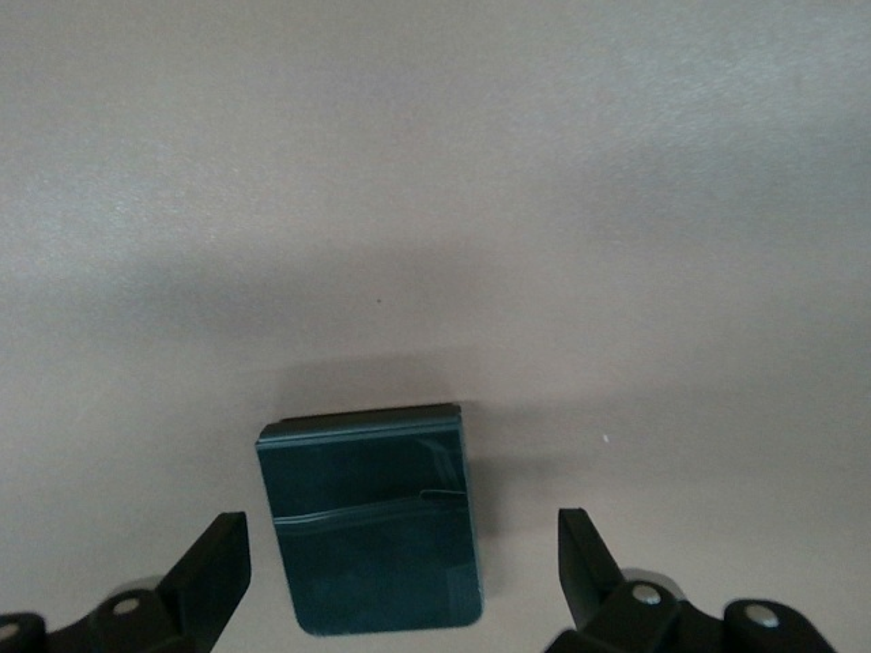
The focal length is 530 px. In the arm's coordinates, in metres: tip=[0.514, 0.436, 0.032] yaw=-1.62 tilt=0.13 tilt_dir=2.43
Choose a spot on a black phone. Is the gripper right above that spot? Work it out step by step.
Black phone: at (370, 516)
Going straight down, the gripper lands at: (410, 492)
Error right in the picture: about -0.015 m
Error up in the picture: about -0.010 m
Picture right, in the arm's axes = (cos(yaw), sin(yaw)) = (cos(-1.62), sin(-1.62)) = (-0.049, -0.999)
Picture up, in the arm's axes = (-sin(yaw), cos(yaw)) = (0.999, -0.049)
Move = error right * picture right + error up * picture up = -0.015 * (-0.049, -0.999) + (-0.010) * (0.999, -0.049) = (-0.009, 0.015) m
Target = tip + move = (0.514, 0.436) + (-0.009, 0.015) = (0.505, 0.451) m
Length of the move = sqrt((-0.009)^2 + 0.015^2) = 0.017 m
Lined up (within 0.02 m)? 0.017 < 0.02, so yes
